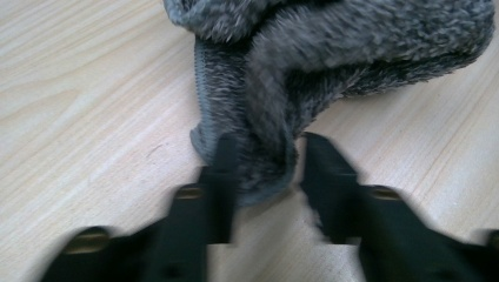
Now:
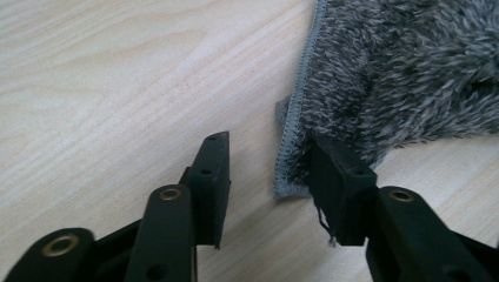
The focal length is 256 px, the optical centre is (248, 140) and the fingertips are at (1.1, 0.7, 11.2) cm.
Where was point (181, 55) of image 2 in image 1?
[55, 115]
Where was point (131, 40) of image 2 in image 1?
[5, 110]
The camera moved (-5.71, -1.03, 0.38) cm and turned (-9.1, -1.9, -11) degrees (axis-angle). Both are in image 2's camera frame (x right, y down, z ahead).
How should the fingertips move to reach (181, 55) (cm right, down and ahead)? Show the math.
Same point in image 1: (55, 115)
Lens distortion: small
Without the rotation = (55, 115) rotated by (9.1, 1.9, 11) degrees = (73, 38)
Shift in x = 73 - 181 = -108 px
Pixels from centre = 73 - 248 = -175 px
Depth = (focal length * move right - pixels from centre * move ahead) / shift = (256 * (-5.71) - (-175) * 0.38) / (-108) = (-1461.76 - (-66.5)) / (-108) = -1395.26 / (-108) = 12.9 cm
Right of the camera = (x - centre x) * depth / focal length = (181 - 248) * 12.9 / 256 = -3.4 cm
Down from the camera = (y - centre y) * depth / focal length = (55 - 140) * 12.9 / 256 = -4.3 cm
From the fingertips = (right, down, depth) - fingertips = (-3.4, -4.3, 12.9) - (1.1, 0.7, 11.2) = (-4.5, -5.0, 1.7) cm
Would the fingertips close on that exact spot? no
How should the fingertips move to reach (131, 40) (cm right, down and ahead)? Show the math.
Same point in image 1: (5, 110)
Lens distortion: small
Without the rotation = (5, 110) rotated by (9.1, 1.9, 11) degrees = (24, 23)
Shift in x = 24 - 131 = -107 px
Pixels from centre = 24 - 248 = -224 px
Depth = (focal length * move right - pixels from centre * move ahead) / shift = (256 * (-5.71) - (-224) * 0.38) / (-107) = (-1461.76 - (-85.12)) / (-107) = -1376.64 / (-107) = 12.9 cm
Right of the camera = (x - centre x) * depth / focal length = (131 - 248) * 12.9 / 256 = -5.9 cm
Down from the camera = (y - centre y) * depth / focal length = (40 - 140) * 12.9 / 256 = -5.0 cm
From the fingertips = (right, down, depth) - fingertips = (-5.9, -5.0, 12.9) - (1.1, 0.7, 11.2) = (-7.0, -5.7, 1.7) cm
Would the fingertips close on that exact spot? no
